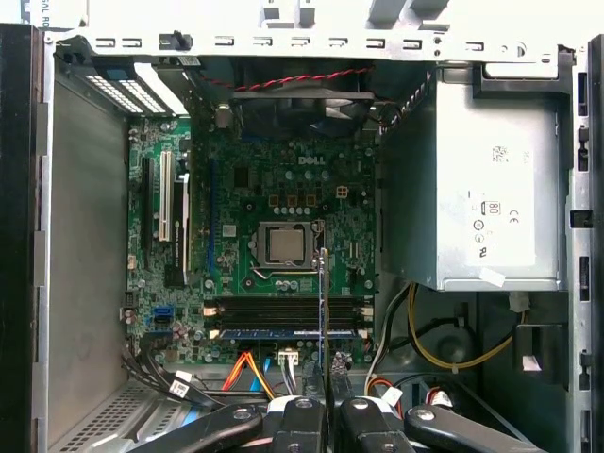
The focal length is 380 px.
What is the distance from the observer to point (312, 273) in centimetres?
36.7

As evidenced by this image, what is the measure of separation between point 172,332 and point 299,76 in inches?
10.32

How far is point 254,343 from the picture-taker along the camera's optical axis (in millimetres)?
353

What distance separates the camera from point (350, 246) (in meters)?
0.372

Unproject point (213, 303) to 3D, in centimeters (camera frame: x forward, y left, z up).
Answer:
(35.1, 8.2, -6.7)

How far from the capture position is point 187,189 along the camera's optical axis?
0.982 feet

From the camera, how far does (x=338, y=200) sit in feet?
1.218

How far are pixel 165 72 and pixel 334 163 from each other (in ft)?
0.572

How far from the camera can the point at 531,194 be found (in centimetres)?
23.2

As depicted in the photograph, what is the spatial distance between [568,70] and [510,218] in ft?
0.312

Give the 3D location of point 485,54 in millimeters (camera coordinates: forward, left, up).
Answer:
(220, -110, 106)

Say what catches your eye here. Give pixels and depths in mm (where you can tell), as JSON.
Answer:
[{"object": "grey power supply", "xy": [491, 217], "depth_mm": 231}, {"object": "ram", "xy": [323, 302]}]

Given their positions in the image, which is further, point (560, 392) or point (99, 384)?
point (99, 384)

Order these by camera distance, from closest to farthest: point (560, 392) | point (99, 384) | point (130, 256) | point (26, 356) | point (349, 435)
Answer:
point (349, 435), point (26, 356), point (560, 392), point (99, 384), point (130, 256)

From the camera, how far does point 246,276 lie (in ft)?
1.207

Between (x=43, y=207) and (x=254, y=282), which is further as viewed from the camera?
(x=254, y=282)

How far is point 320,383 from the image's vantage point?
14.1cm

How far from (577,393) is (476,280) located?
88 mm
